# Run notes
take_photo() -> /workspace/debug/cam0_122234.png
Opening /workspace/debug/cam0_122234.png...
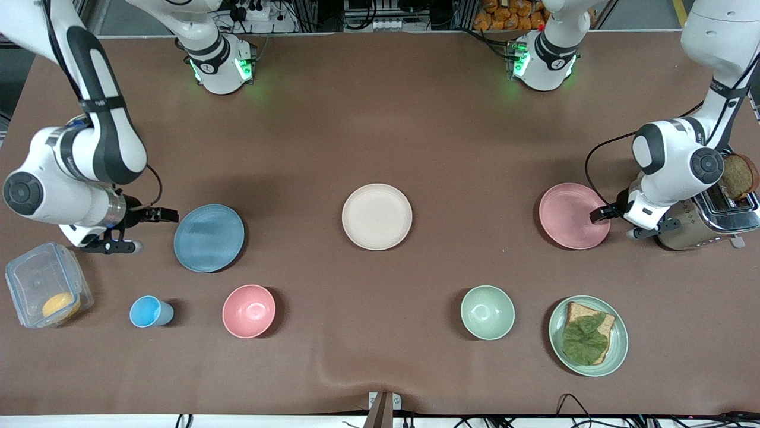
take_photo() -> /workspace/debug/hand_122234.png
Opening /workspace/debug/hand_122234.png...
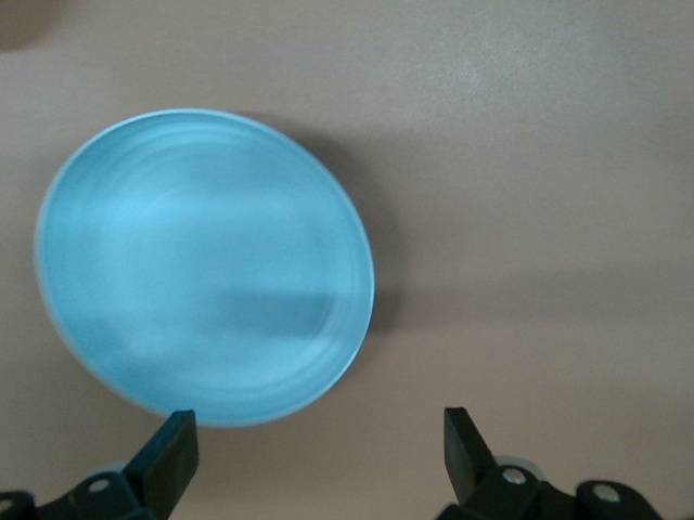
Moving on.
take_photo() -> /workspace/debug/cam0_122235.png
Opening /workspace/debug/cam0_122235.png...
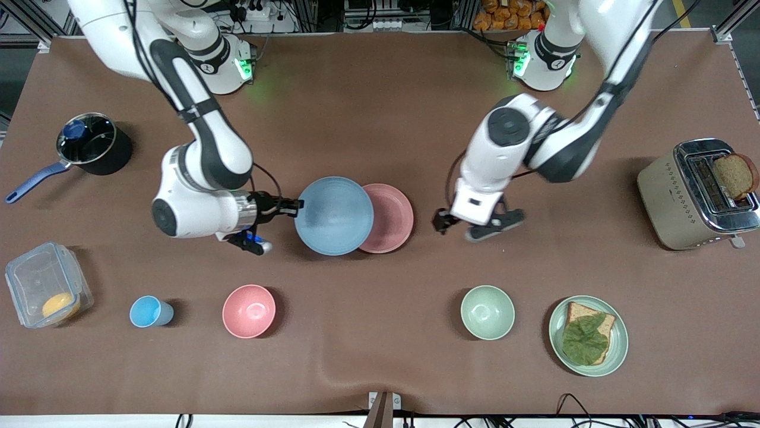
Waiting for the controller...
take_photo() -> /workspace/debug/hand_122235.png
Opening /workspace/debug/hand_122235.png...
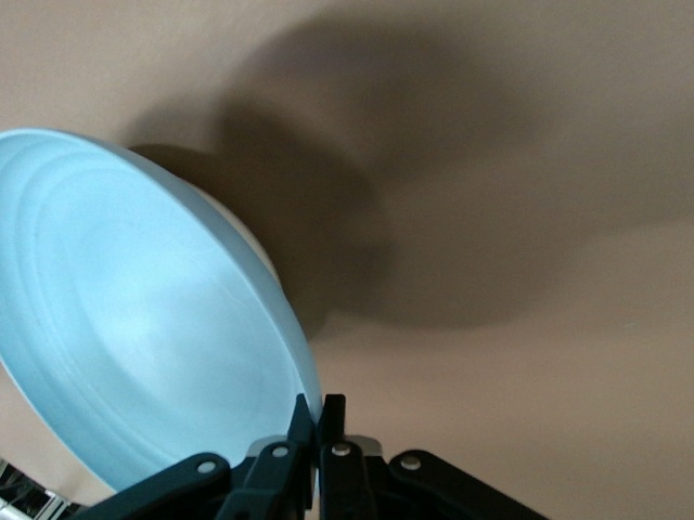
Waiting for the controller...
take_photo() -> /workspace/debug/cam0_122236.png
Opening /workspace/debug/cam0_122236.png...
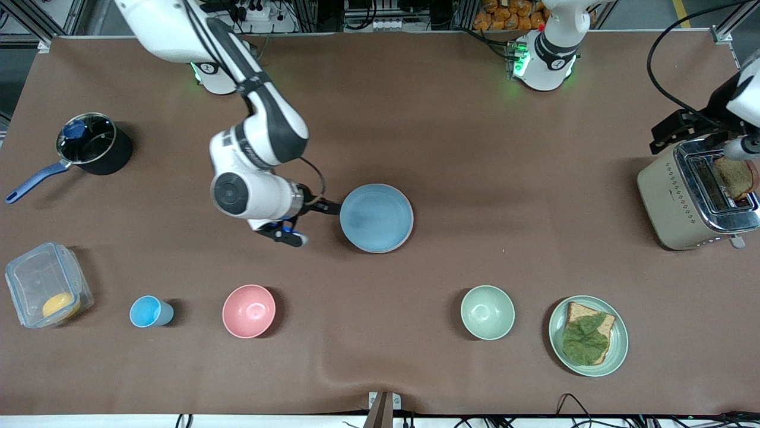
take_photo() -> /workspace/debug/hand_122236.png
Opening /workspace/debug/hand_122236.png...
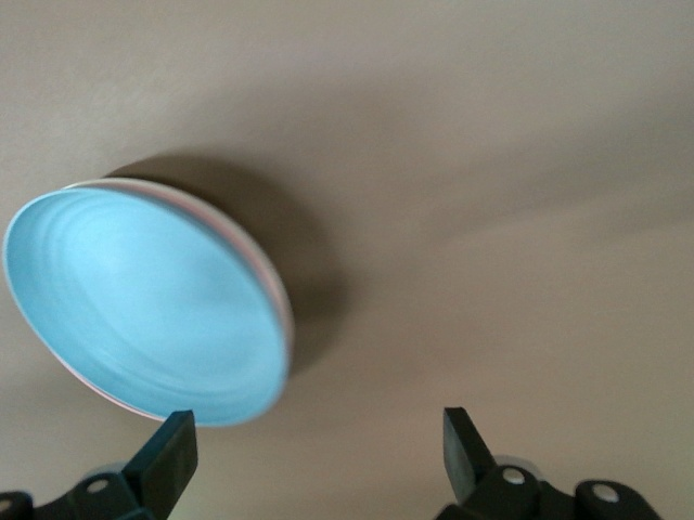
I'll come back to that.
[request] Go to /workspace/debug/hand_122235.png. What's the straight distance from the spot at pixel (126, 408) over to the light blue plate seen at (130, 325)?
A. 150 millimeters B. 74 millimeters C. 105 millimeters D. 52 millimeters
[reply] D
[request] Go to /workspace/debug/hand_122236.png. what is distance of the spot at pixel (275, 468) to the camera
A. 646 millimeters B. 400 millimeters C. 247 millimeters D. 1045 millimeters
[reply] B
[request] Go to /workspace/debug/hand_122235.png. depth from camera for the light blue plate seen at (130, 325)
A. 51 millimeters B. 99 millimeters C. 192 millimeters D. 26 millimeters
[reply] C
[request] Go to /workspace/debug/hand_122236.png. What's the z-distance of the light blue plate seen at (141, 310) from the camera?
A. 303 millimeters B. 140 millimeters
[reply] A
